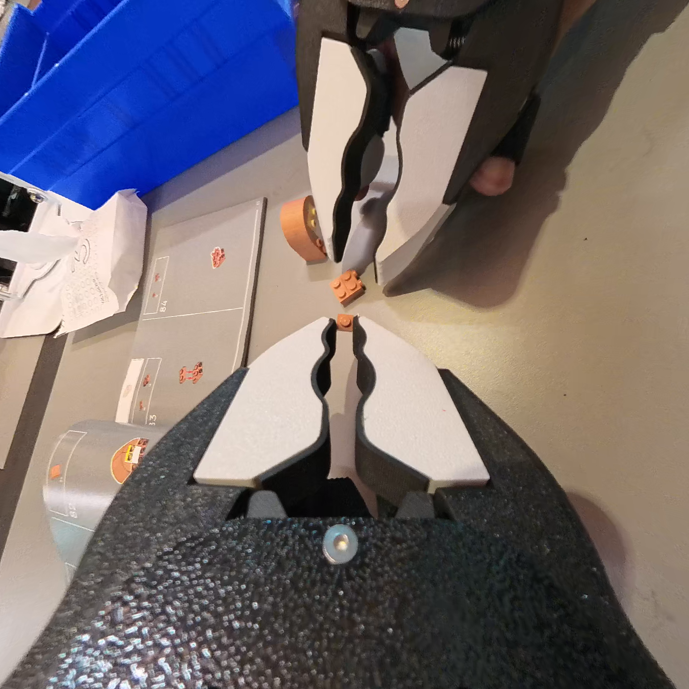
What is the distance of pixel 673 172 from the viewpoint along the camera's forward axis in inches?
5.13

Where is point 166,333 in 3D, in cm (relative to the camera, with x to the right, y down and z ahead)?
(-14.6, -0.9, 24.0)

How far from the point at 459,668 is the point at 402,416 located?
0.046 meters

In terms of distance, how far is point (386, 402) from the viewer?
0.082 m

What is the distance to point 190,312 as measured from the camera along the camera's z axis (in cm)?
23.5

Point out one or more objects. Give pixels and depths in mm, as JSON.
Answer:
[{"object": "small orange two-by-two brick", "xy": [348, 286], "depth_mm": 177}, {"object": "orange rounded block", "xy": [298, 234], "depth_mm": 178}, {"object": "curled page", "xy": [91, 467], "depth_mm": 181}, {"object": "tiny orange one-stud brick", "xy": [345, 322], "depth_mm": 141}]

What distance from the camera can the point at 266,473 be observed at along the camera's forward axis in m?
0.063

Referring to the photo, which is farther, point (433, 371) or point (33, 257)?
point (33, 257)

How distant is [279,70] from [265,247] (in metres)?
0.132

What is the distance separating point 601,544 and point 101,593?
0.156 m

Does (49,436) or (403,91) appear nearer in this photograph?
(403,91)

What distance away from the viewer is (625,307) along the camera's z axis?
0.413 feet

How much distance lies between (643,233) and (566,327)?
0.171ft

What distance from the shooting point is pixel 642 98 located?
0.466 ft

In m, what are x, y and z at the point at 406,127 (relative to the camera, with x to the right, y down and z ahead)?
(0.024, -0.085, 0.115)

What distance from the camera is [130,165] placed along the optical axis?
0.905 ft

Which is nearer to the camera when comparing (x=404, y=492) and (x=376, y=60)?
(x=404, y=492)

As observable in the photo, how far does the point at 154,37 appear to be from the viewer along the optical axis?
18.9 cm
